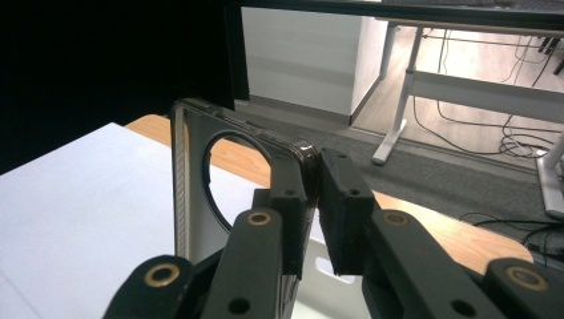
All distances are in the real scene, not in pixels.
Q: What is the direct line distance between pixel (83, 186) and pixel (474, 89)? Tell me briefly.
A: About 167 cm, straight-line.
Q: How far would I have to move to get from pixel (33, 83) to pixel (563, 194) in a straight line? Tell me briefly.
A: My estimate is 214 cm.
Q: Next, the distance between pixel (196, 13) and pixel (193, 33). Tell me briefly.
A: roughly 10 cm
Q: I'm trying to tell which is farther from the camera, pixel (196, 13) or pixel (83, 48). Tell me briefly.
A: Pixel (196, 13) sits farther back.
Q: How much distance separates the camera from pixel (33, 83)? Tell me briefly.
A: That's 94 cm.
